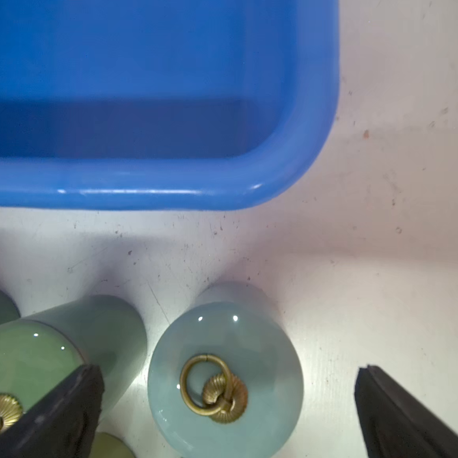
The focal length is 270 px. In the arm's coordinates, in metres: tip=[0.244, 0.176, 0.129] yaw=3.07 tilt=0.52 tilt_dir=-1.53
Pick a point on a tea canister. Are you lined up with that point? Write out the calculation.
Tea canister: at (257, 363)
Where the gripper would land: (241, 346)
Gap right in the image ≈ 0.009 m
Gap up in the image ≈ -0.007 m
Image right, in the arm's axes = (cos(yaw), sin(yaw)) = (cos(3.07), sin(3.07)) = (-0.997, 0.072)
Image up, in the arm's axes = (-sin(yaw), cos(yaw)) = (-0.072, -0.997)
Move = gap right · image right + gap up · image up = 0.009 · (-0.997, 0.072) + (-0.007) · (-0.072, -0.997) = (-0.008, 0.008) m
Target = tip + move = (0.244, 0.176) + (-0.008, 0.008) = (0.236, 0.184) m
Length of the move = √((-0.008)² + 0.008²) = 0.011 m
Lined up (within 0.02 m)? 0.011 < 0.02, so yes
